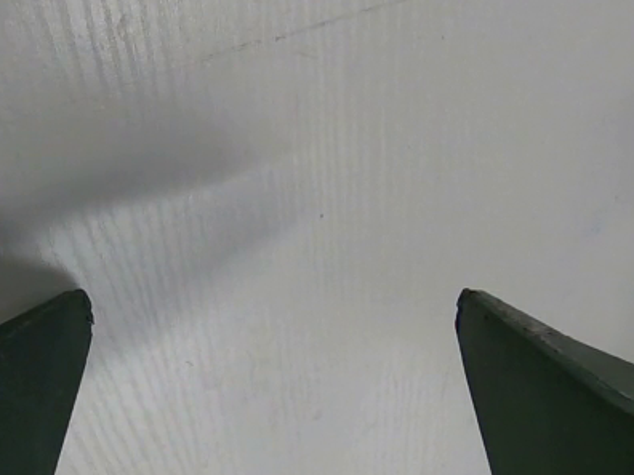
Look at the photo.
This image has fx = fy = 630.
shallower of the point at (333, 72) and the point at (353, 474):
the point at (333, 72)
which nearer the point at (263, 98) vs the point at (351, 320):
the point at (263, 98)
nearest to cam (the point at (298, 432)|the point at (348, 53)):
the point at (348, 53)
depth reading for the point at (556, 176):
0.262 m
